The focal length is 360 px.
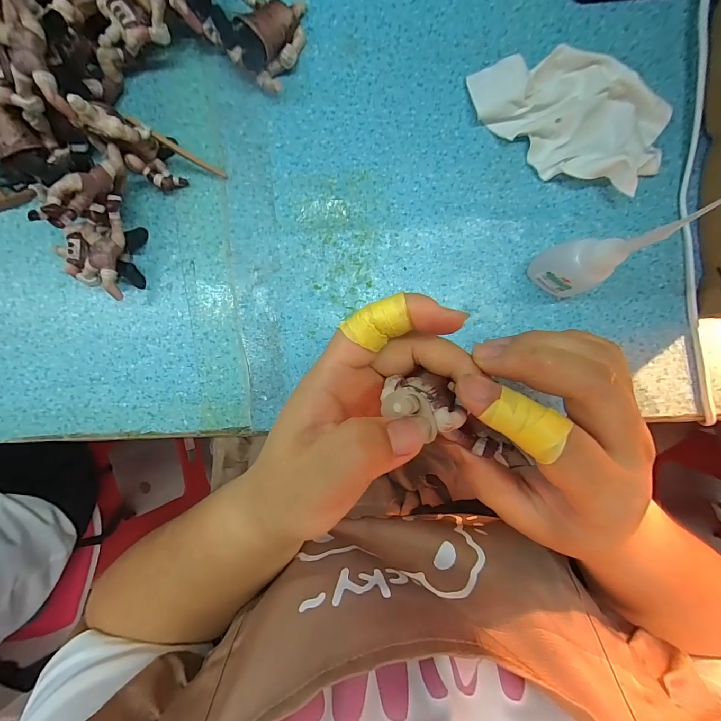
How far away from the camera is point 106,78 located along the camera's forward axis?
22.6 cm

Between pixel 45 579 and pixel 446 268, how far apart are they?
0.59 metres

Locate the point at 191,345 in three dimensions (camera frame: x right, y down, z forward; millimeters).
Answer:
(-118, -10, 249)

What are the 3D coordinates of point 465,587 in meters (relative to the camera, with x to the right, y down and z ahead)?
(0.062, 0.135, 0.211)

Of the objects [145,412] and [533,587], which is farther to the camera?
[145,412]

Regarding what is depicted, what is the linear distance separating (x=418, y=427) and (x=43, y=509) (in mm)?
528

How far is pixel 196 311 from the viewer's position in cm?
24.8

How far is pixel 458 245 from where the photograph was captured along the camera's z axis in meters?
0.24

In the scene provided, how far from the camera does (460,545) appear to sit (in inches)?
9.12

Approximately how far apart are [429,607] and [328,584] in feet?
0.18

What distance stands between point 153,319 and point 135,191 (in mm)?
88

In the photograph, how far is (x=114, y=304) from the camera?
24.9 centimetres

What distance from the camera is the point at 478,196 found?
239 mm

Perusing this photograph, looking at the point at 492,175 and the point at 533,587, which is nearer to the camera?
the point at 533,587

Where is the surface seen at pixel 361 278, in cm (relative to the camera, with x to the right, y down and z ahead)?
(0.1, -5.6, 24.4)

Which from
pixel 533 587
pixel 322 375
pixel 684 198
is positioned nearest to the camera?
pixel 322 375

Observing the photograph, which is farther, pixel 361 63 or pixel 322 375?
pixel 361 63

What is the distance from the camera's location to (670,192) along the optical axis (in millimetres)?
235

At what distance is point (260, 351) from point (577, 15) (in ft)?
1.00

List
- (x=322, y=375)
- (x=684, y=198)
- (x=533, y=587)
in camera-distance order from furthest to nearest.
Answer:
(x=684, y=198), (x=533, y=587), (x=322, y=375)

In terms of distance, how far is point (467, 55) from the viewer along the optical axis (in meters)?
0.23

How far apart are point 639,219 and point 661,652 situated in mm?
260

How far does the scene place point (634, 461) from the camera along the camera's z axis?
0.14 meters
